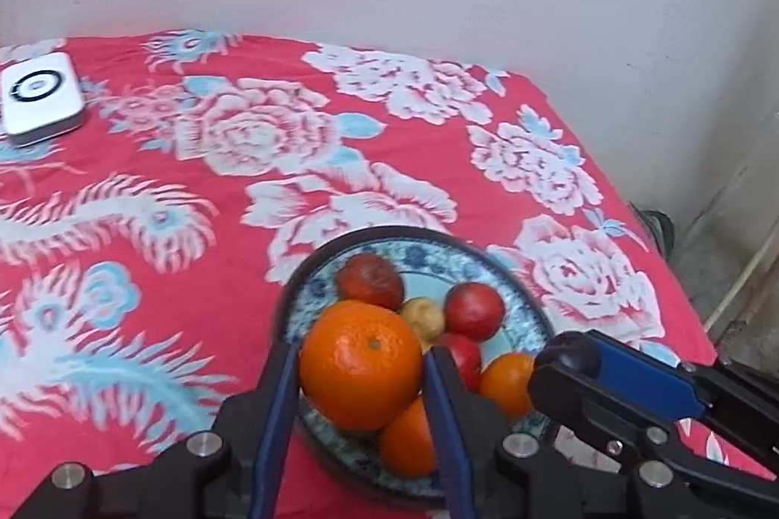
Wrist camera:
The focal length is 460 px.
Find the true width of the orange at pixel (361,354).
Approx. 3.3 centimetres.
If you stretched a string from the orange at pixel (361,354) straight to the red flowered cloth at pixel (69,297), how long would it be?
Approx. 16.0 centimetres.
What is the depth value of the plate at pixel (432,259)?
Approx. 25.4 centimetres.
